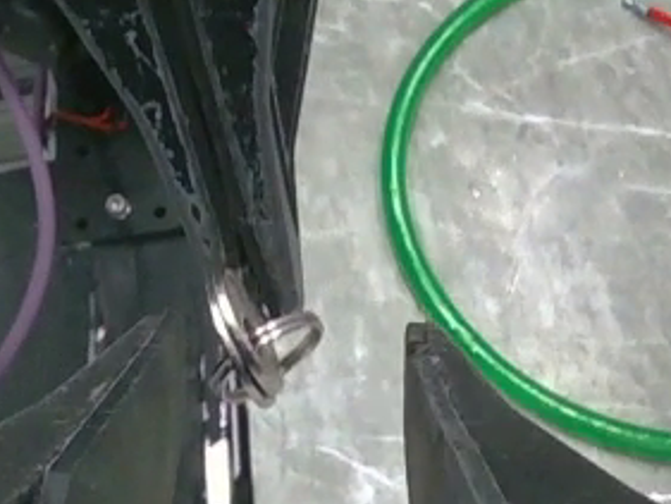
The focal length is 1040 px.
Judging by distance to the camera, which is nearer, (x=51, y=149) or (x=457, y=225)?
(x=457, y=225)

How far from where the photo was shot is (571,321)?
468 millimetres

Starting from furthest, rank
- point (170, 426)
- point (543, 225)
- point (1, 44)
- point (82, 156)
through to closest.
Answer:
point (82, 156) > point (543, 225) > point (1, 44) > point (170, 426)

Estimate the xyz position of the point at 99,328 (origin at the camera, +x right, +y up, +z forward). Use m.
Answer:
(-0.113, -0.036, 0.496)

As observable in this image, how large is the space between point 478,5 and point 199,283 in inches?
7.78

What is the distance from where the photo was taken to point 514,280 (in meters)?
0.48

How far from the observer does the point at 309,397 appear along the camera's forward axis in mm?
474

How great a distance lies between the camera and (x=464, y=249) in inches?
19.20

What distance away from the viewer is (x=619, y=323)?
46.5 cm

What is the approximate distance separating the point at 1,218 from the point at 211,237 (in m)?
0.39

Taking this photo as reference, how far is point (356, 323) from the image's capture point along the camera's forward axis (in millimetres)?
483

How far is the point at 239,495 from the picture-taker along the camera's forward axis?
463 mm

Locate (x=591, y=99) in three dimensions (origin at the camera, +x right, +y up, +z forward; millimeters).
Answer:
(125, 75, 505)

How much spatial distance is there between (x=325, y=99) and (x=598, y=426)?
20.9cm

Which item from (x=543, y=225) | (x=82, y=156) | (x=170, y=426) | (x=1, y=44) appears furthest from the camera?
(x=82, y=156)

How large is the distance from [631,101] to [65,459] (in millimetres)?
451

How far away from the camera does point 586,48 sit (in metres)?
0.52

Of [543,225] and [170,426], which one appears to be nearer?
[170,426]

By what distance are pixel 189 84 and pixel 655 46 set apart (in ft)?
1.34

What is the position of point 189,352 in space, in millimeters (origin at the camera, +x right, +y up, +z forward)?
(-68, -46, 487)

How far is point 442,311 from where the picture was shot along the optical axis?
0.47 metres

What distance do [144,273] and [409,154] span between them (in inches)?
5.58
